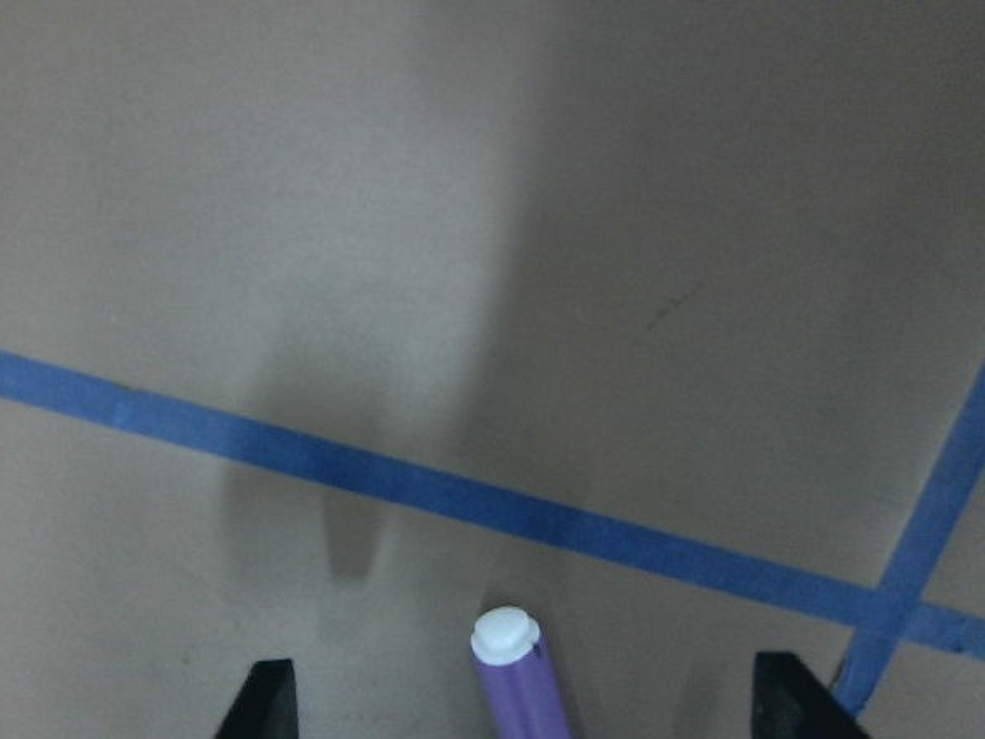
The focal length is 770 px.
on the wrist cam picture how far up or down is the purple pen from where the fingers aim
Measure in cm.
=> Up by 0.2 cm
